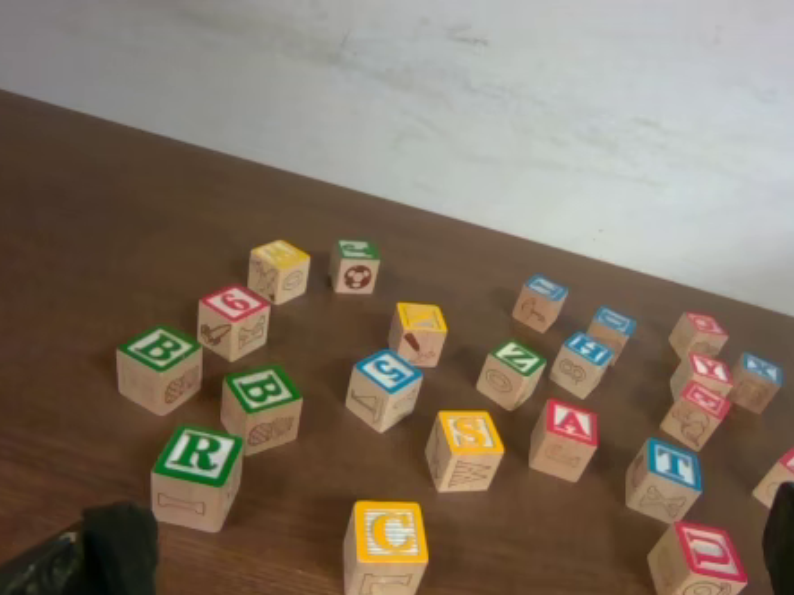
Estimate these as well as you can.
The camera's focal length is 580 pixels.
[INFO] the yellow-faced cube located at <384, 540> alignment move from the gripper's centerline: Left by 0.024 m; down by 0.114 m
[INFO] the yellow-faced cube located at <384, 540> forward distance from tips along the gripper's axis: 0.105 m
